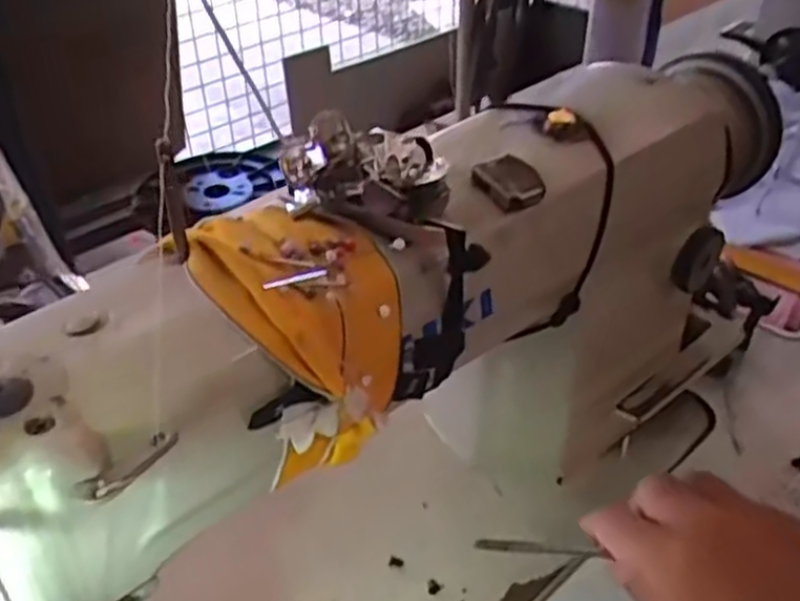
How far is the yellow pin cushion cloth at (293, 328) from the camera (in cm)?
29.5
